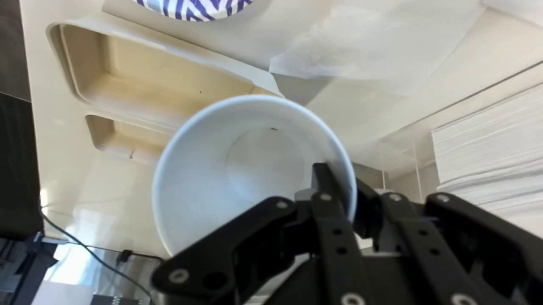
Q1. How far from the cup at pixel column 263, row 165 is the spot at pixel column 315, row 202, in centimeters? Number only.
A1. 8.1

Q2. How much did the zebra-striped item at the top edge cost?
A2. Can't tell from the photo.

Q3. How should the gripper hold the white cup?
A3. Gently, without squeezing the rim hard.

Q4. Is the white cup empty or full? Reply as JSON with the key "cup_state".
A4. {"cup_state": "empty"}

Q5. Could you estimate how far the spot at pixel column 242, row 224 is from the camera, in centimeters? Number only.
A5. 10.8

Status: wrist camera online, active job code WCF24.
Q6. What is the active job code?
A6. The active job code is WCF24.

